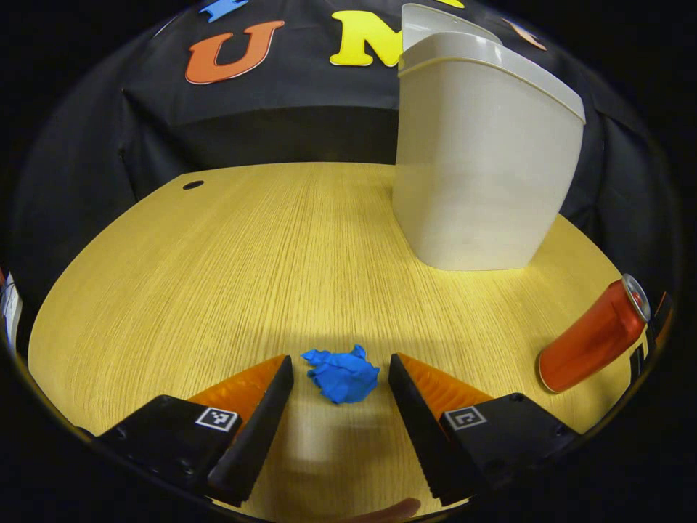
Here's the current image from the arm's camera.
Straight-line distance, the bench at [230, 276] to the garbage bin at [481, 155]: 10.8in.
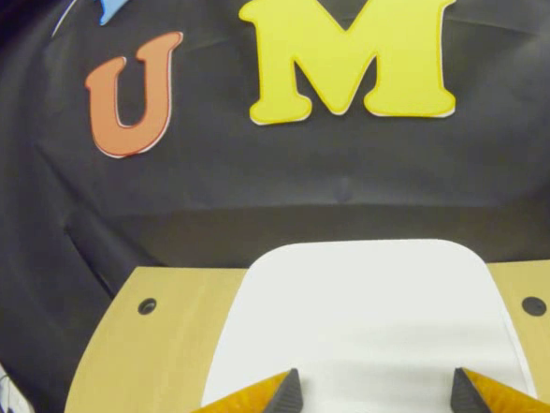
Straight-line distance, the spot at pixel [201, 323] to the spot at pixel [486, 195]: 24.1in.
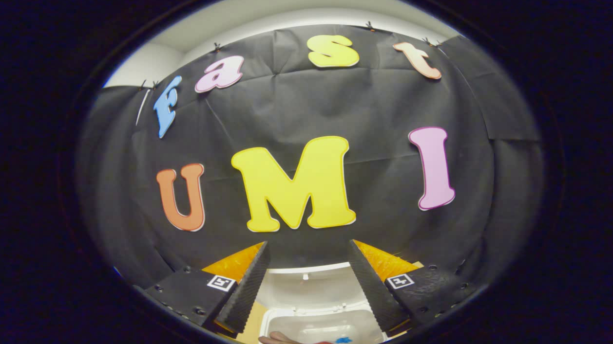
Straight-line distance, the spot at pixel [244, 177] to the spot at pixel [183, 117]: 16.5in.
